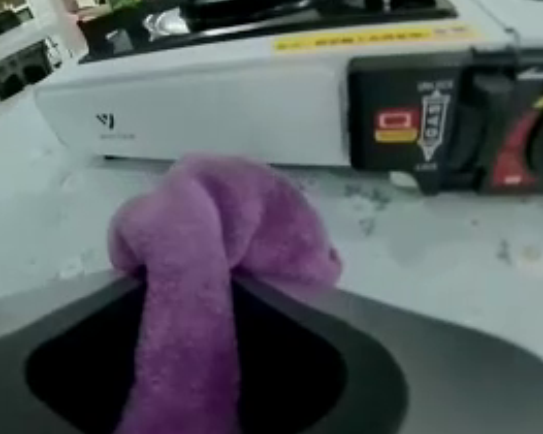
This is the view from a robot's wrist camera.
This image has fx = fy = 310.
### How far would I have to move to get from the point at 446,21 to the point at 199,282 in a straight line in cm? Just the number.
14

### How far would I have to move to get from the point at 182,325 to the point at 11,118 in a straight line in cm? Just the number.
41

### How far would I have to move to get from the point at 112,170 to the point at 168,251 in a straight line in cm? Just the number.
15

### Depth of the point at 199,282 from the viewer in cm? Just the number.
9

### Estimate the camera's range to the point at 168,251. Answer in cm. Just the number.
9

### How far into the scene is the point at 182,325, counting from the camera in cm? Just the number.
9

